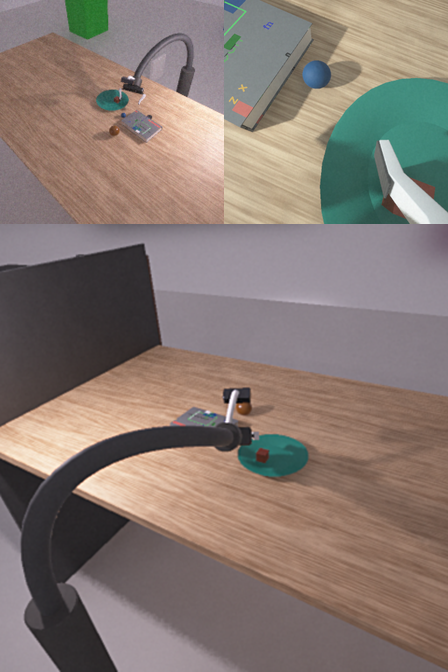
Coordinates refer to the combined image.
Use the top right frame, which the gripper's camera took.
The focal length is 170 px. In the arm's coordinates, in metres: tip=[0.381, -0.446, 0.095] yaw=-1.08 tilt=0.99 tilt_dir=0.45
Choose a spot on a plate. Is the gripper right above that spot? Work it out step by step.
Plate: pixel (432, 153)
Going straight down, the gripper lands at: (305, 154)
Offset right in the picture ≈ 0.118 m
Offset up in the picture ≈ -0.004 m
Picture right, in the arm's axes = (cos(yaw), sin(yaw)) = (cos(-1.08), sin(-1.08)) = (0.471, -0.882)
Picture up, in the arm's axes = (-sin(yaw), cos(yaw)) = (0.882, 0.471)
Move = offset right × picture right + offset up × picture up = 0.118 × (0.471, -0.882) + (-0.004) × (0.882, 0.471) = (0.052, -0.106) m
Target = tip + move = (0.381, -0.446) + (0.052, -0.106) = (0.433, -0.552) m
Distance to move = √(0.052² + (-0.106)²) = 0.118 m
Lined up (within 0.02 m)? 0.118 ≥ 0.02, so no
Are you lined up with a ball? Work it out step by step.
Ball: pixel (317, 74)
Going straight down, the gripper lands at: (305, 154)
Offset right in the picture ≈ 0.012 m
Offset up in the picture ≈ 0.066 m
Picture right, in the arm's axes = (cos(yaw), sin(yaw)) = (cos(-1.08), sin(-1.08)) = (0.471, -0.882)
Picture up, in the arm's axes = (-sin(yaw), cos(yaw)) = (0.882, 0.471)
Move = offset right × picture right + offset up × picture up = 0.012 × (0.471, -0.882) + 0.066 × (0.882, 0.471) = (0.064, 0.021) m
Target = tip + move = (0.381, -0.446) + (0.064, 0.021) = (0.445, -0.425) m
Distance to move = √(0.064² + 0.021²) = 0.067 m
Lined up (within 0.02 m)? 0.067 ≥ 0.02, so no
